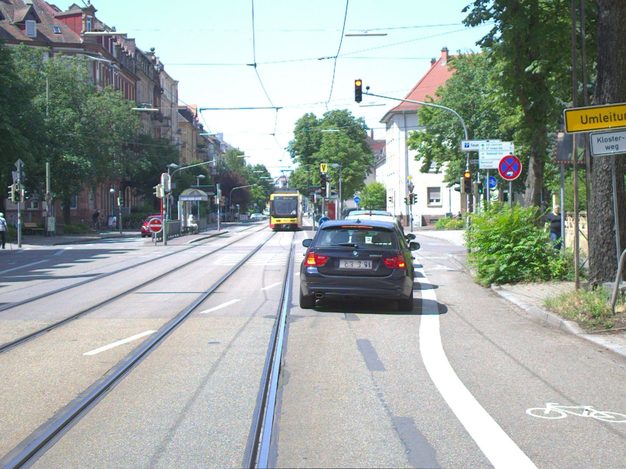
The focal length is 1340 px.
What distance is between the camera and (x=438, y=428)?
9.41m

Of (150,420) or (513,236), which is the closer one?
(150,420)

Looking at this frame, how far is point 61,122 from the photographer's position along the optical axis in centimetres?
7775

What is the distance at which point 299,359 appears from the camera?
45.7ft

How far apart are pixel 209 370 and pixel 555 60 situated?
16.2 meters

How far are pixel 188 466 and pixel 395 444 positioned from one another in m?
1.48

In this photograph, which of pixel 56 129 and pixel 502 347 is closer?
pixel 502 347

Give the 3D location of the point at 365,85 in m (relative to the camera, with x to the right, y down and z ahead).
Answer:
(1.97, -5.54, 49.98)

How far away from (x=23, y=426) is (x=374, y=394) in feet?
10.3

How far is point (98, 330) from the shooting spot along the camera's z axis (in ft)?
56.6

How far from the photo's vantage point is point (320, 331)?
56.6 ft

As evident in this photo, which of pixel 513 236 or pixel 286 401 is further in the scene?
pixel 513 236

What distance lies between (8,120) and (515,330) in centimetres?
5622

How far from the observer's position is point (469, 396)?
11.2m

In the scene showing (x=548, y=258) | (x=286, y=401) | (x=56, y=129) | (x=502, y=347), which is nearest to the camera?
(x=286, y=401)

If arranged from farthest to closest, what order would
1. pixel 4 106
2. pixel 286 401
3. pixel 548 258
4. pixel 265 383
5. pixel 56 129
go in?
pixel 56 129, pixel 4 106, pixel 548 258, pixel 265 383, pixel 286 401

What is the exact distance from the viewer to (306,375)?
12.6 meters

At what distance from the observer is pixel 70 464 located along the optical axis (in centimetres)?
816

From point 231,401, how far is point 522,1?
19662 mm

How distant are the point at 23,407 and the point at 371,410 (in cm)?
271

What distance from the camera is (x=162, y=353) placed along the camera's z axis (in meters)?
14.5

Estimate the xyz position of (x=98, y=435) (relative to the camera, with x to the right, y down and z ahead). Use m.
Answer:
(-1.47, 1.37, 9.21)

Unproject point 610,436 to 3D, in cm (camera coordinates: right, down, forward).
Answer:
(208, 141, 938)
